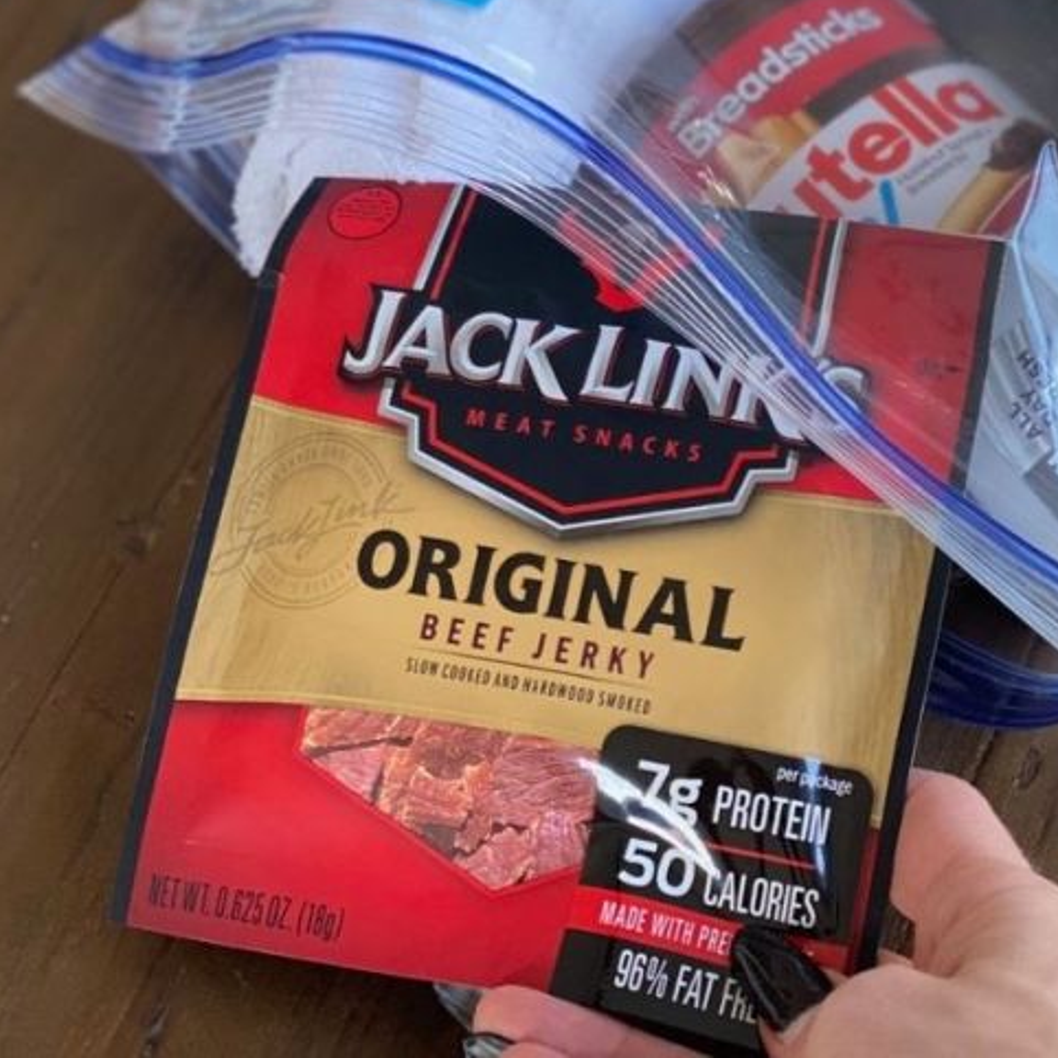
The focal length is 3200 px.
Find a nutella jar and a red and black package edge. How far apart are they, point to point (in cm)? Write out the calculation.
Nutella jar: pixel (839, 104), depth ≈ 53.5 cm
Red and black package edge: pixel (222, 490), depth ≈ 50.7 cm
Gap across the image ≈ 11.7 cm
Depth gap = 53.5 − 50.7 = 2.8 cm
Total distance = √(gap across the image² + depth gap²) = √(11.7² + 2.8²) = 12.0 cm
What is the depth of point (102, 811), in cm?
51.4
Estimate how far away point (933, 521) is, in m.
0.488
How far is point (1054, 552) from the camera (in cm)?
48.8
